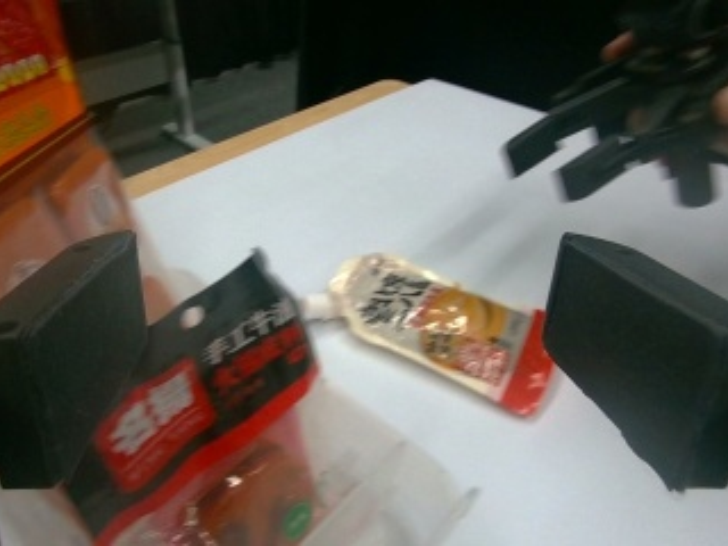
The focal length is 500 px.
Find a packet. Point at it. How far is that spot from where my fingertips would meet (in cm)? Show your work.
Where the fingertips would meet: at (357, 282), depth ≈ 11.2 cm
Packet: at (465, 335), depth ≈ 32.7 cm
Forward = object depth - fingertip depth = 32.7 - 11.2 = 21.5 cm
Right of the fingertips ≈ 9.0 cm
Down from the fingertips ≈ 3.9 cm
Straight-line distance = sqrt(forward^2 + right^2 + down^2) = sqrt(21.5^2 + 9.0^2 + 3.9^2) = 23.6 cm
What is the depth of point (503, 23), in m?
1.086
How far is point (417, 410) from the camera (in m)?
0.301
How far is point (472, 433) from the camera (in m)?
0.290
